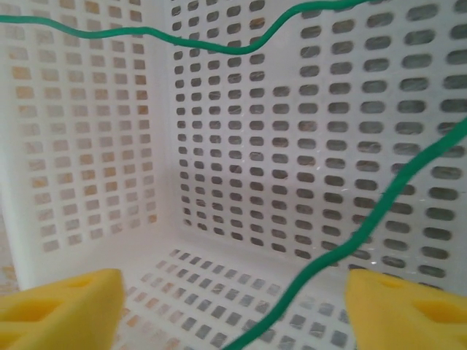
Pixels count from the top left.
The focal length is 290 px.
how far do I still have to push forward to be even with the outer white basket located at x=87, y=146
Looks like 10.5 cm.
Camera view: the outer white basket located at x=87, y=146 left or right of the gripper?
Easy: left.
